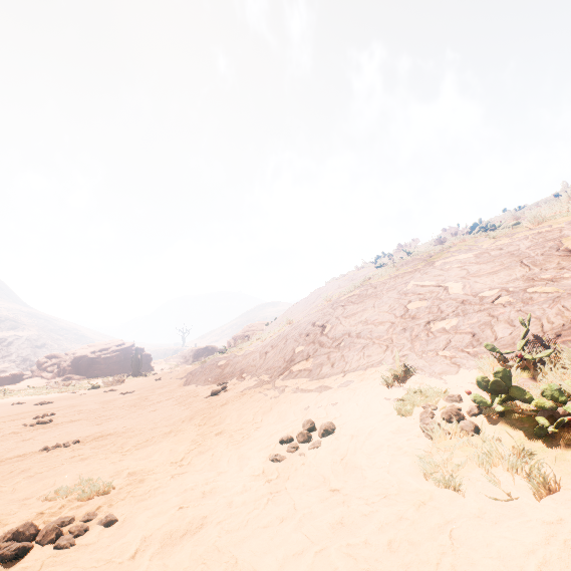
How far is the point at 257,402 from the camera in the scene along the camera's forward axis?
6.13 metres

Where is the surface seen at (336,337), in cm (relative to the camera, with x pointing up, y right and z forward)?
(-124, 117, 750)

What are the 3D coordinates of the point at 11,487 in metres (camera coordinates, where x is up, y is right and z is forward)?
(-2.42, -3.28, 3.66)

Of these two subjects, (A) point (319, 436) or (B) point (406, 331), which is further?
(B) point (406, 331)

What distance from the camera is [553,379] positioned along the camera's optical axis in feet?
9.78

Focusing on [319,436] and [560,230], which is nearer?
[319,436]

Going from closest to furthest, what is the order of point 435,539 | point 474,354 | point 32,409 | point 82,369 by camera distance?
point 435,539, point 474,354, point 32,409, point 82,369

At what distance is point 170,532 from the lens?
2422 millimetres

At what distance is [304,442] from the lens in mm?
3750

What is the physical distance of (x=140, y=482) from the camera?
349cm

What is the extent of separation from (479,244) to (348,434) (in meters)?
7.25

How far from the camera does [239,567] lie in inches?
76.6

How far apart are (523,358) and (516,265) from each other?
131 inches

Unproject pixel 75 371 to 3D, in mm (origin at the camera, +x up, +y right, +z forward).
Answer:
(-10907, -26291, 38877)

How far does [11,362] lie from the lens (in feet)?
199

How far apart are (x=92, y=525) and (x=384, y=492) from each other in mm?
2454

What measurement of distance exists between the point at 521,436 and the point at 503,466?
52 centimetres

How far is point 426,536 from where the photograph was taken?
6.49 ft

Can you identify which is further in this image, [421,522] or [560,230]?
[560,230]

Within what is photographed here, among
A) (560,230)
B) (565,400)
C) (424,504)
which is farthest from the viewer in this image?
(560,230)

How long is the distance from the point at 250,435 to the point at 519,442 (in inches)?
123

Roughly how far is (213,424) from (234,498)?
2987 mm

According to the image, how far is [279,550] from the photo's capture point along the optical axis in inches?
81.2
